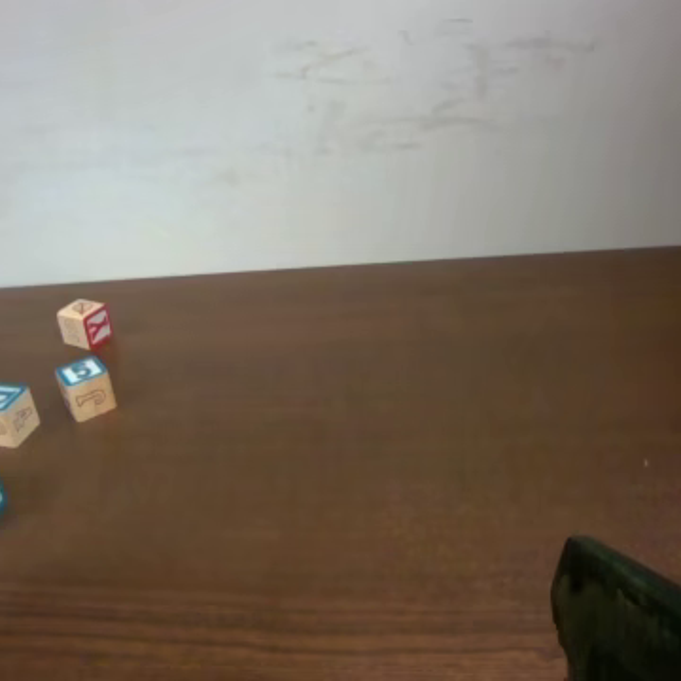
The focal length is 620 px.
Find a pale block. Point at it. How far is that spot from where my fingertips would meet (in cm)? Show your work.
Where the fingertips would meet: pixel (254, 563), depth ~ 9.5 cm
Pale block: pixel (86, 388), depth ~ 42.5 cm
Forward = object depth - fingertip depth = 42.5 - 9.5 = 33.0 cm
Right of the fingertips ~ -11.7 cm
Down from the fingertips ~ 0.0 cm
Straight-line distance = sqrt(forward**2 + right**2 + down**2) = sqrt(33.0**2 + (-11.7)**2 + 0.0**2) = 35.0 cm
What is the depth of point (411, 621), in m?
0.27
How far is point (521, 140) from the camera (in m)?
0.55
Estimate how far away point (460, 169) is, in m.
0.57
